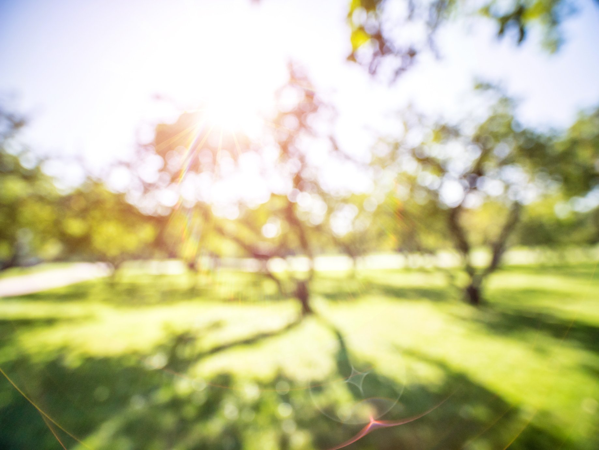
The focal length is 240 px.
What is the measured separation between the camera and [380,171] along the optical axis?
1095 centimetres

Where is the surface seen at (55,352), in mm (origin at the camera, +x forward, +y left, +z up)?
(6711, 6966, -3632)

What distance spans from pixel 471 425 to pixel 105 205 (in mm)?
12347

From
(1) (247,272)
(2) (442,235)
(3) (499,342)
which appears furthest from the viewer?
(1) (247,272)

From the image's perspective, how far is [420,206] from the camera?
11.0m

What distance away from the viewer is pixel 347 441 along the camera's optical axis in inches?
134

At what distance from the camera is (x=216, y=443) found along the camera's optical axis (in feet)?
11.0

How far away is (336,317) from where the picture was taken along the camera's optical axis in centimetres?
1051

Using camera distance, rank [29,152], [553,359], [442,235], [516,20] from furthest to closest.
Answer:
[442,235] > [29,152] > [553,359] > [516,20]

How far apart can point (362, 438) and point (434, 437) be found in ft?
3.50

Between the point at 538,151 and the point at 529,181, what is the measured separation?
1492mm

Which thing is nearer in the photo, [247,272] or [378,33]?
[378,33]

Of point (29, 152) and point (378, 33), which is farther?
point (29, 152)

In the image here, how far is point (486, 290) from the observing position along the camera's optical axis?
620 inches

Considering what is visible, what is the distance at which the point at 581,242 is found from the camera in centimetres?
3303

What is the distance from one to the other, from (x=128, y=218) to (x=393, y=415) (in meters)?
11.2

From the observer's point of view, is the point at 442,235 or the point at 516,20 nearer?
the point at 516,20

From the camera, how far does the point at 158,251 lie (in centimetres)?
1622

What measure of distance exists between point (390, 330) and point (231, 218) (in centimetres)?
890

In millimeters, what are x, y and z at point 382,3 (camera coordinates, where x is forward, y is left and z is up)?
(3143, -1106, 2955)

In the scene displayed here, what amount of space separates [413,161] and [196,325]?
37.8 ft

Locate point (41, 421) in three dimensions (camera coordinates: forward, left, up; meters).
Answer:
(3.81, 4.19, -3.18)

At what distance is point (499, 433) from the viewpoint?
347 cm
